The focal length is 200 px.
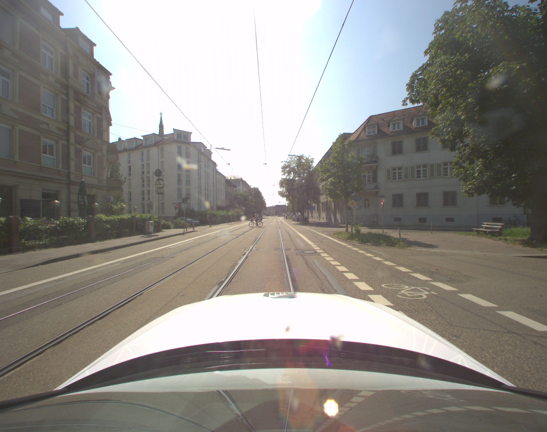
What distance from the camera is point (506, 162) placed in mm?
9303

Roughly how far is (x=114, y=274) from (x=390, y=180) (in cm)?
2801

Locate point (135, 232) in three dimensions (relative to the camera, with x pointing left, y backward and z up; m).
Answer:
(10.80, -15.61, -1.36)

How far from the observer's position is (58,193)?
15.9 meters

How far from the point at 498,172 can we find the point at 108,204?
2770 centimetres

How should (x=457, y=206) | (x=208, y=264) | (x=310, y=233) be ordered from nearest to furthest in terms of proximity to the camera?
1. (x=208, y=264)
2. (x=310, y=233)
3. (x=457, y=206)

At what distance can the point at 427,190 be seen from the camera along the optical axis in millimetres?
23980

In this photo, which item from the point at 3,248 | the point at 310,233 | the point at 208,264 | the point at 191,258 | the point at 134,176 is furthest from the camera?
the point at 134,176

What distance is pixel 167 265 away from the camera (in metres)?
6.33

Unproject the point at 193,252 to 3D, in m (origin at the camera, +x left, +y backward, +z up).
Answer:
(3.53, -8.65, -1.56)

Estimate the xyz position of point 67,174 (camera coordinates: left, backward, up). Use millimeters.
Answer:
(16884, -16462, 3223)

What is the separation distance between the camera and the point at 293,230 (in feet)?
65.4

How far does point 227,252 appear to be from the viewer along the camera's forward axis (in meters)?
8.46

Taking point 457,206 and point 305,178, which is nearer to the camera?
point 457,206

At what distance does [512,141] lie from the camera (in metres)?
7.46

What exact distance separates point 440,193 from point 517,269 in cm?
2198

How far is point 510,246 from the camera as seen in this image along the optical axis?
905 centimetres

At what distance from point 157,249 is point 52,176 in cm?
1320

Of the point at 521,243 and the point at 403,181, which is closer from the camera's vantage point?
the point at 521,243

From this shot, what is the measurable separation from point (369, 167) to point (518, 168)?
62.4 feet

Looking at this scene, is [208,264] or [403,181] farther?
[403,181]

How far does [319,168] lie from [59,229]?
1598cm

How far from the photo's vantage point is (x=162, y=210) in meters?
40.2
